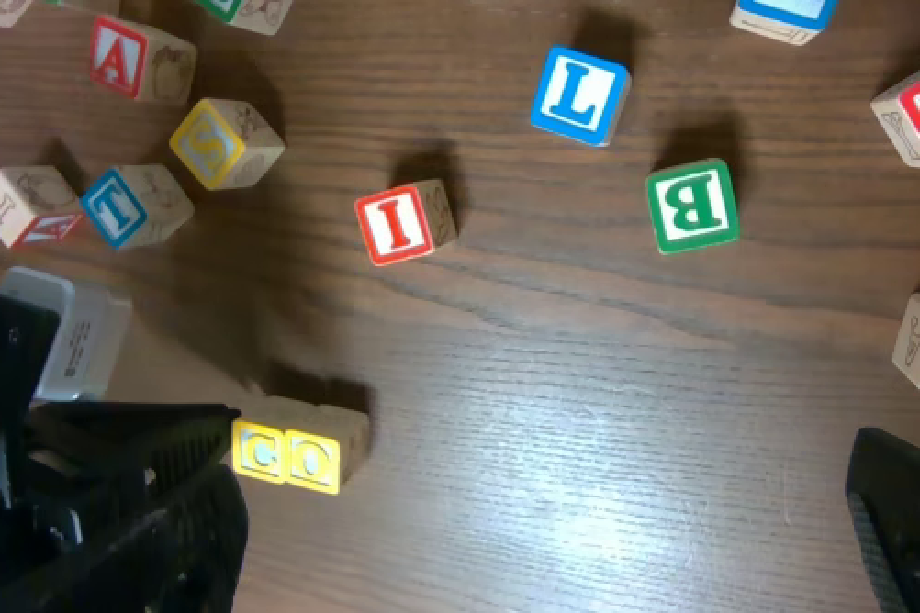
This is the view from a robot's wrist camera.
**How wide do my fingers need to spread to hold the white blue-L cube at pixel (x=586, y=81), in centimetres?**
3.1 centimetres

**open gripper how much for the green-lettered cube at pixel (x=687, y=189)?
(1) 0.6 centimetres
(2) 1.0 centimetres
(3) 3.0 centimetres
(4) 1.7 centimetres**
(3)

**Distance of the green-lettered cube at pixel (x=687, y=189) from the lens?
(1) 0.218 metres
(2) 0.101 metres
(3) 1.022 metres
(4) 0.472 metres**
(1)

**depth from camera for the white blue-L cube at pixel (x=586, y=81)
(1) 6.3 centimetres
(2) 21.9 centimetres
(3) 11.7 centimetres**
(2)

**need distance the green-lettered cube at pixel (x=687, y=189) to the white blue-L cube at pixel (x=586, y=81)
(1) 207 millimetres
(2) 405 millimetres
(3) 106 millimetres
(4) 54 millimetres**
(4)

